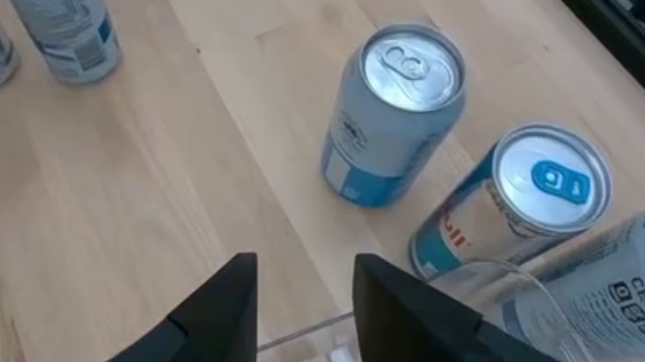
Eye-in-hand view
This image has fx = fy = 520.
How wide is the blue soda can located at (x=400, y=104) from the gripper's point of view (centimetres)? A rough figure will do. Tell me briefly.
Around 6 centimeters, I'd say.

